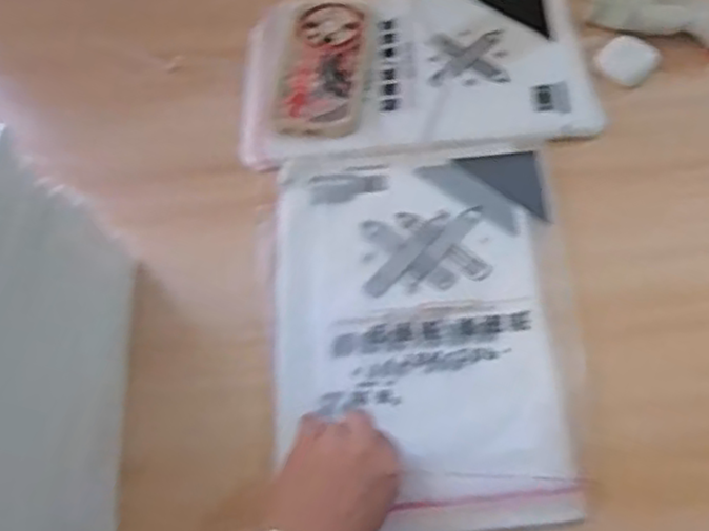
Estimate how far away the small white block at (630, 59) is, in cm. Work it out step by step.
Endpoints: (592, 62), (659, 62)
Real span ≈ 6.4 cm
Span in the image = 659 - 592 = 67 px
Focal length ≈ 760 px
Distance from the camera = focal length · real span / span in the image = 760 · 6.4 / 67 = 72.6 cm
